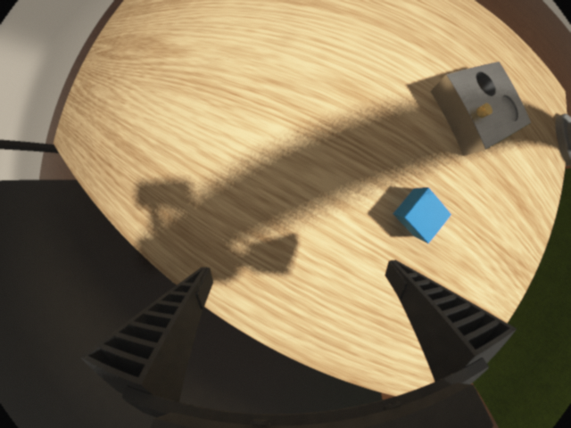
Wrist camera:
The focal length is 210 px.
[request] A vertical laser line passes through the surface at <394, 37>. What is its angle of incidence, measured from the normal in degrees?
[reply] 0 deg
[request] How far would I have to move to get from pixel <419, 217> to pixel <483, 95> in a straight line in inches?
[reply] 6.0 in
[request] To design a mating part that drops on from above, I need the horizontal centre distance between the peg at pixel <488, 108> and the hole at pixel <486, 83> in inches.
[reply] 1.7 in
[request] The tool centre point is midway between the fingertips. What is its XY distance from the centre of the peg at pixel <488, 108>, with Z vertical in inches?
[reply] 8.5 in
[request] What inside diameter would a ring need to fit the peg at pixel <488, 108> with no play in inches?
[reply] 0.4 in
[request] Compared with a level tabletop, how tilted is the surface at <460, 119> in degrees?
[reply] 90 deg
